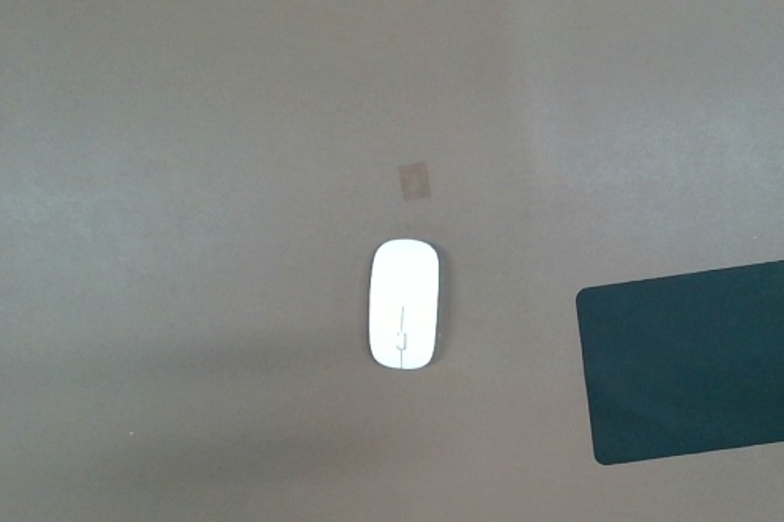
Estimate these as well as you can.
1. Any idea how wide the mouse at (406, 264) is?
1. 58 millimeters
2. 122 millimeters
1.
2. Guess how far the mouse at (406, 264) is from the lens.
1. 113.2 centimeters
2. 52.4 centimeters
2.
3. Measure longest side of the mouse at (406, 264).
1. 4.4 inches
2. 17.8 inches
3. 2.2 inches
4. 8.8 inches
1.
